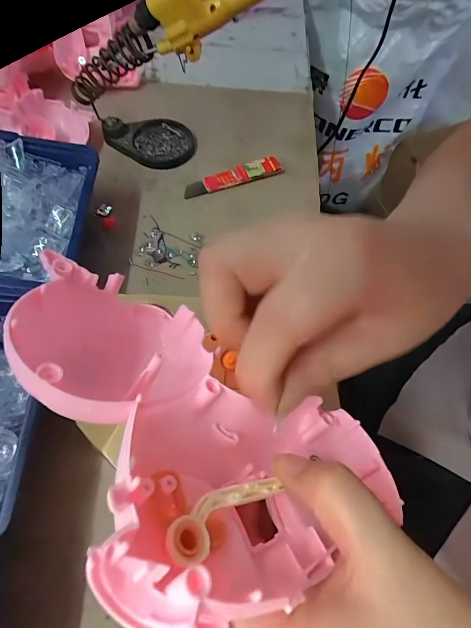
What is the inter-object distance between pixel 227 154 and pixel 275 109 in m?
0.111

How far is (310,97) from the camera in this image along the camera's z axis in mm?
439

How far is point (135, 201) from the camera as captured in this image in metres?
0.345

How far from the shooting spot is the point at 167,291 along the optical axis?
30.6 centimetres

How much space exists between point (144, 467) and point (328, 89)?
2.408 feet

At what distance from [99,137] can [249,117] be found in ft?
0.619

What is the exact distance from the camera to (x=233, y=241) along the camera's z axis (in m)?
0.121

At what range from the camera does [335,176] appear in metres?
0.773

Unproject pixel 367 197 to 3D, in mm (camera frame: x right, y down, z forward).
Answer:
(305, -269, 818)

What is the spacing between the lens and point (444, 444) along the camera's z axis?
0.820 ft

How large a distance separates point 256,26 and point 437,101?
530mm

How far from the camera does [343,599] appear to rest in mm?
105

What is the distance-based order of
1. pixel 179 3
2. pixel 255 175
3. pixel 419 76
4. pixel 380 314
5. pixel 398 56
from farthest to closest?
pixel 419 76 → pixel 398 56 → pixel 255 175 → pixel 179 3 → pixel 380 314

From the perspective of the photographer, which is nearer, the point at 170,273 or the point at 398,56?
the point at 170,273

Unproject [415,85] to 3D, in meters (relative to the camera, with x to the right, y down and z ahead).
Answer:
(0.362, -0.458, 0.708)

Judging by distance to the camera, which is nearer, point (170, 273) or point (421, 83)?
point (170, 273)

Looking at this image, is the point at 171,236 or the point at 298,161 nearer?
the point at 171,236

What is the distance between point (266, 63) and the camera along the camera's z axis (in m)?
0.500

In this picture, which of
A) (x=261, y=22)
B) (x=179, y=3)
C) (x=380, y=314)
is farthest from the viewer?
(x=261, y=22)

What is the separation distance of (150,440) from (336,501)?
67 mm

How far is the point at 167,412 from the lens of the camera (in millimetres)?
134

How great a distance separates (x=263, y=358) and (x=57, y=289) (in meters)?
0.079

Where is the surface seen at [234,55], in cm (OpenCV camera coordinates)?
(-0.1, -36.4, 49.7)
